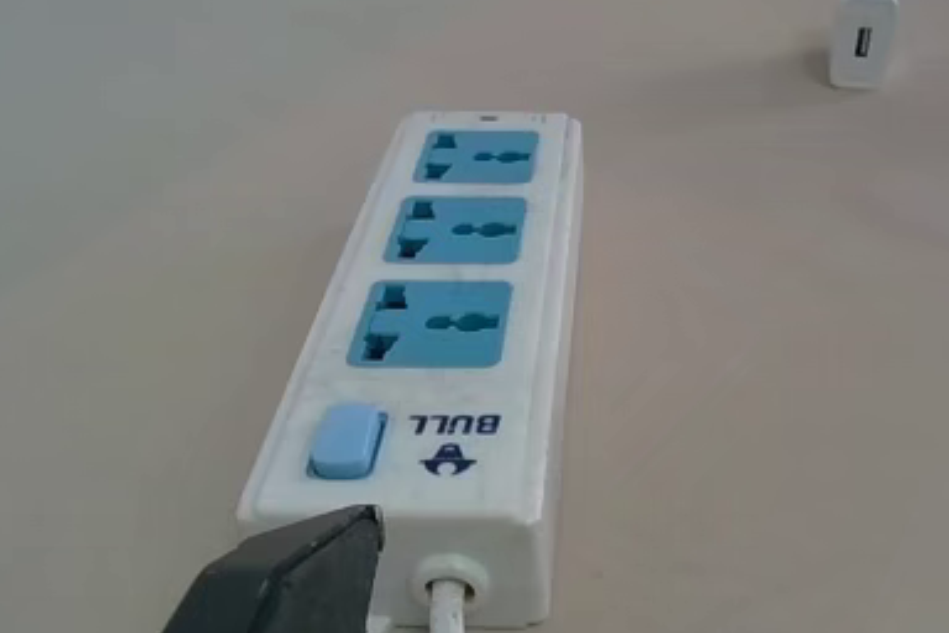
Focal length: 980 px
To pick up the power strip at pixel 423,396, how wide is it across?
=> roughly 5.6 centimetres
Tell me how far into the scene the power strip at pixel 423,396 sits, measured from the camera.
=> It's about 19.5 centimetres away.
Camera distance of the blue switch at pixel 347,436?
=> Around 18.3 centimetres.
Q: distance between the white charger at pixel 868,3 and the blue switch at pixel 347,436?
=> The distance is about 28.3 centimetres.
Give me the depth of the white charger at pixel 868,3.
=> It's roughly 35.9 centimetres from the lens.
